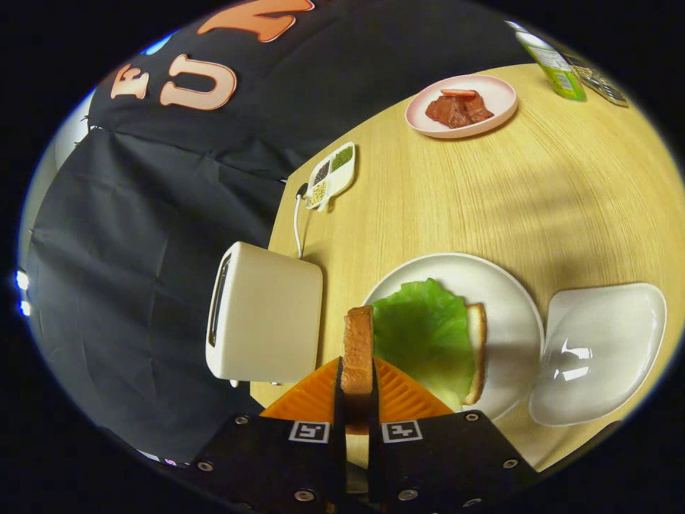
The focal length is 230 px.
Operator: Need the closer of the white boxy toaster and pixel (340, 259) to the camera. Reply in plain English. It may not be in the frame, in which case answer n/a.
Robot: The white boxy toaster, it seems.
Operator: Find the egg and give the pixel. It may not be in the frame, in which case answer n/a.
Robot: n/a
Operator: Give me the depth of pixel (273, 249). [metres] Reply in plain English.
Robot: Roughly 0.640 meters.
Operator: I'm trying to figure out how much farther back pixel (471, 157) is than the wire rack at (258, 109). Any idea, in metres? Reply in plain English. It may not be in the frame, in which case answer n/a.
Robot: n/a
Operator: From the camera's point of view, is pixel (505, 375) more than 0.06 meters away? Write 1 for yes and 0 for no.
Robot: 1
